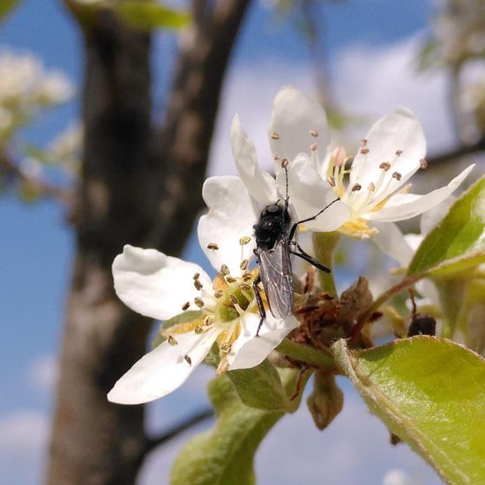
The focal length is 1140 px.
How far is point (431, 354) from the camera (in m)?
0.097
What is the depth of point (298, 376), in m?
0.107
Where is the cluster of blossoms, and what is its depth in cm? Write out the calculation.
Pixel: (235, 243)
Edge pixels: (108, 394), (407, 111)
Span in the image = √((407 − 108)² + (394 − 111)²) = 412 px
Physical span ≈ 4.1 cm
Distance from the camera = focal length × physical span / span in the image = 1140 × 4.1 / 412 = 11.3 cm
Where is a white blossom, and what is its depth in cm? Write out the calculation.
Pixel: (332, 168)
Edge pixels: (233, 145), (453, 190)
Span in the image = √((453 − 233)² + (190 − 145)²) = 225 px
Physical span ≈ 2.3 cm
Distance from the camera = focal length × physical span / span in the image = 1140 × 2.3 / 225 = 11.7 cm
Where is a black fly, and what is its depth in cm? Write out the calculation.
Pixel: (279, 256)
Edge pixels: (257, 335), (287, 162)
Span in the image = √((287 − 257)² + (335 − 162)²) = 176 px
Physical span ≈ 1.7 cm
Distance from the camera = focal length × physical span / span in the image = 1140 × 1.7 / 176 = 11.0 cm
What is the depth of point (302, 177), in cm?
10.0
